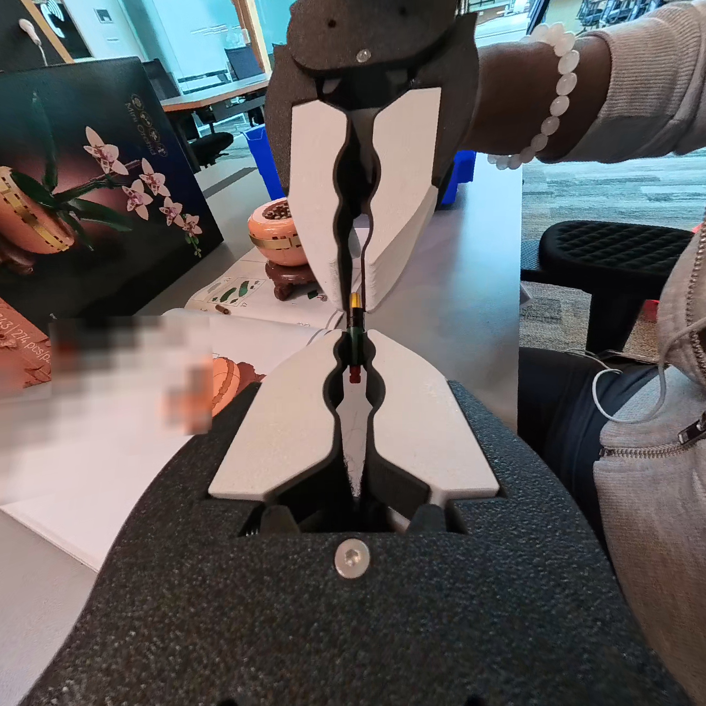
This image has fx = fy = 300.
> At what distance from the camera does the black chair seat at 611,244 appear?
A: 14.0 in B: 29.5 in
A: 14.0 in
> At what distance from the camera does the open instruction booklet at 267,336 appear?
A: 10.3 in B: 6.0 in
A: 10.3 in
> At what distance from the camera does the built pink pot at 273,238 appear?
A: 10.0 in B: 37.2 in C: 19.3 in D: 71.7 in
A: 10.0 in
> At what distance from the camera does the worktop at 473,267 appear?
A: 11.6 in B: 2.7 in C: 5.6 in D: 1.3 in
A: 11.6 in
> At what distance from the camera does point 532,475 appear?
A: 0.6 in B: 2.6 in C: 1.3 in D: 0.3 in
B: 2.6 in
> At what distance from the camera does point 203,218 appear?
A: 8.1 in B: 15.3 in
B: 15.3 in
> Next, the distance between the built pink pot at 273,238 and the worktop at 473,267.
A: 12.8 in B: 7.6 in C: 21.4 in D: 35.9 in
B: 7.6 in
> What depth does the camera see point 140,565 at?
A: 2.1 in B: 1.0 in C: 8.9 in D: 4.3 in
A: 2.1 in
